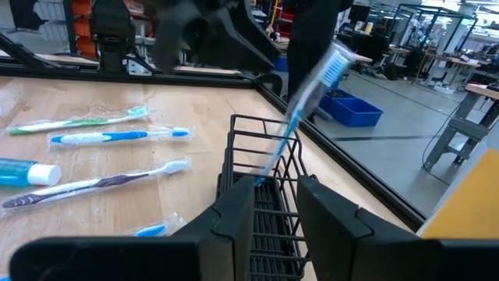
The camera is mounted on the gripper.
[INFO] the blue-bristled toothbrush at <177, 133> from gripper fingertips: 0.323 m
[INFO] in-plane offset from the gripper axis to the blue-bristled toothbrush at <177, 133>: left 0.129 m, down 0.073 m
